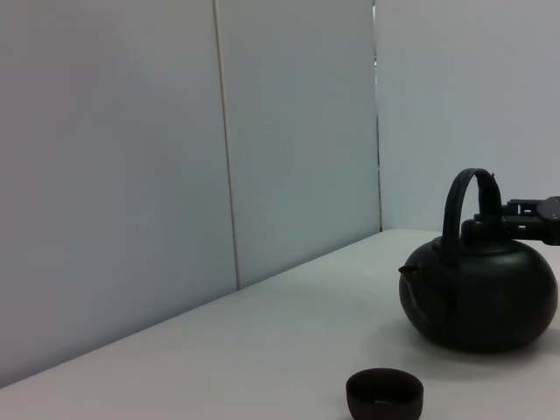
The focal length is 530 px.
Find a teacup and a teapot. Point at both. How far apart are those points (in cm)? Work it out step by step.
Teacup: pixel (384, 395), depth ≈ 38.5 cm
Teapot: pixel (477, 293), depth ≈ 43.3 cm
Offset in the image plane ≈ 10.7 cm
Depth offset = 43.3 - 38.5 = 4.8 cm
Straight-line distance = sqrt(offset in the image plane^2 + depth offset^2) = sqrt(10.7^2 + 4.8^2) = 11.7 cm
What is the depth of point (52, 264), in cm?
49.6
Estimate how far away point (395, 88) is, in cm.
92.7
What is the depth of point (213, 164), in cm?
64.4
